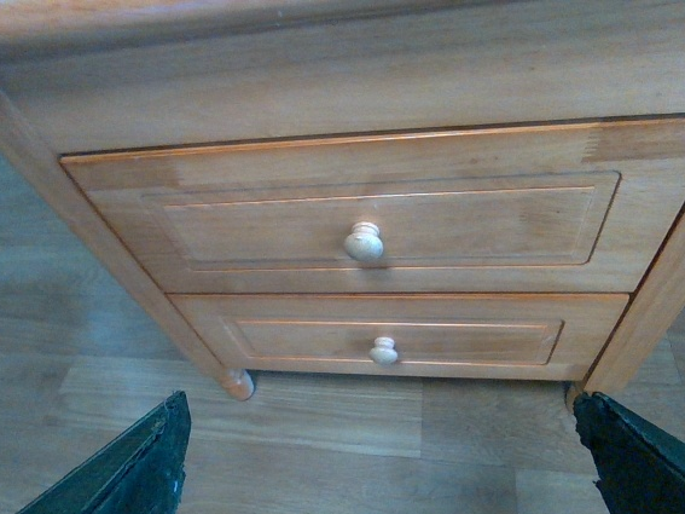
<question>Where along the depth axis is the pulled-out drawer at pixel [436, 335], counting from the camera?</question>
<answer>42.6cm</answer>
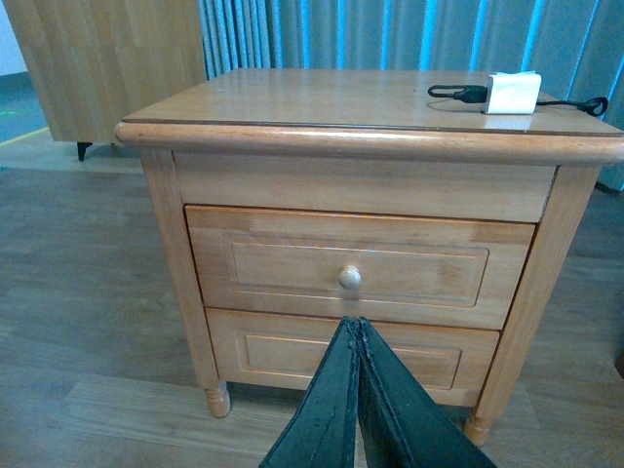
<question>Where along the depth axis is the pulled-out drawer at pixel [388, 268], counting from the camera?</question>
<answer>43.9cm</answer>
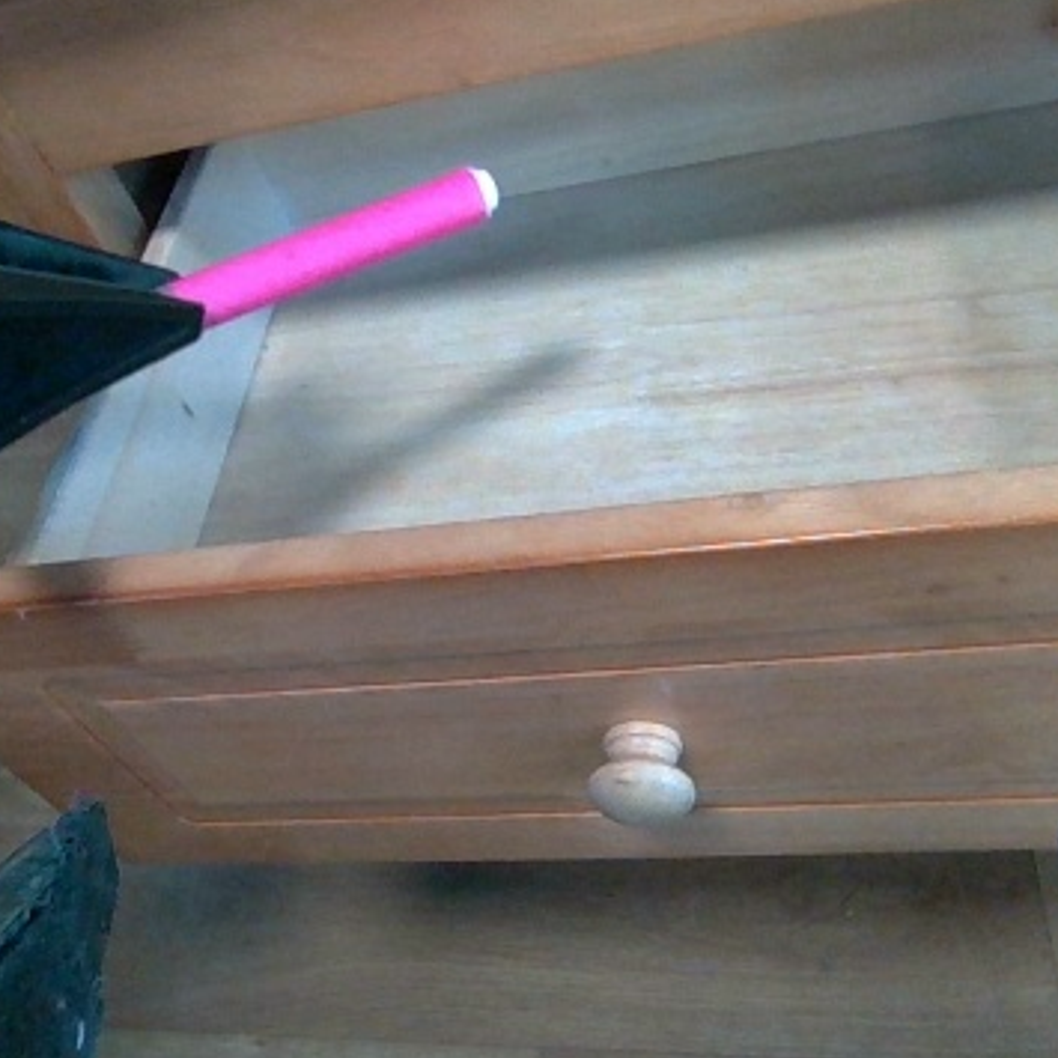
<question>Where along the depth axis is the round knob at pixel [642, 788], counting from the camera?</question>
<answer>26.7cm</answer>
